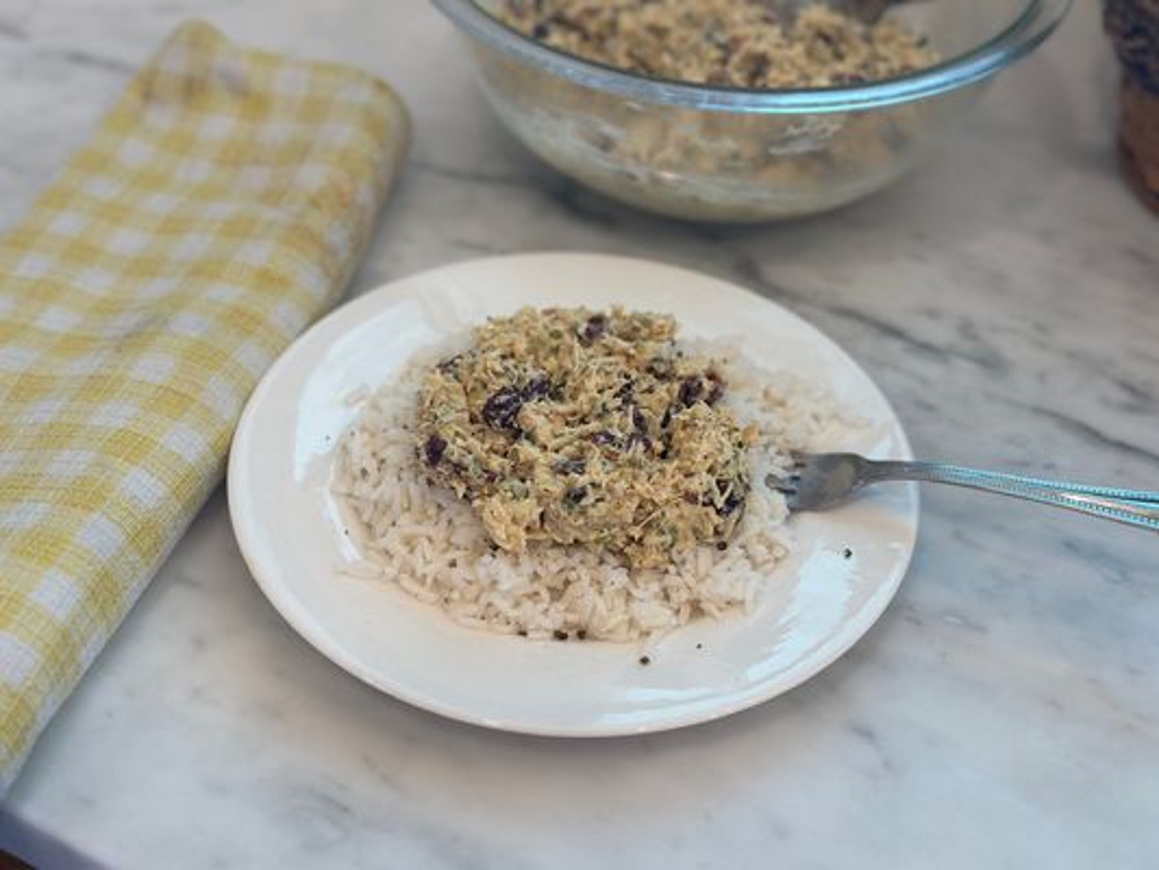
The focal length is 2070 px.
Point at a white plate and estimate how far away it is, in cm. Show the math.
Position in the image: (522, 666)
Opposite edges: (229, 470), (901, 568)
Size in the image = √((901 − 229)² + (568 − 470)²) = 679 px
Physical size ≈ 25.5 cm
Distance from the camera = focal length × physical size ÷ size in the image = 2070 × 25.5 ÷ 679 = 77.7 cm
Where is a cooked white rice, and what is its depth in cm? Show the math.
Position in the image: (564, 575)
Opposite edges: (351, 531), (786, 514)
Size in the image = √((786 − 351)² + (531 − 514)²) = 435 px
Physical size ≈ 16.4 cm
Distance from the camera = focal length × physical size ÷ size in the image = 2070 × 16.4 ÷ 435 = 78.0 cm
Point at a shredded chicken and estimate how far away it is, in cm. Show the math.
Position in the image: (588, 436)
Opposite edges: (422, 392), (744, 475)
Size in the image = √((744 − 422)² + (475 − 392)²) = 333 px
Physical size ≈ 12.6 cm
Distance from the camera = focal length × physical size ÷ size in the image = 2070 × 12.6 ÷ 333 = 78.3 cm
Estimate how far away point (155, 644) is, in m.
0.781
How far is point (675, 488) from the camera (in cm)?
76.7
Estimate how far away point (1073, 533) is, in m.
0.848
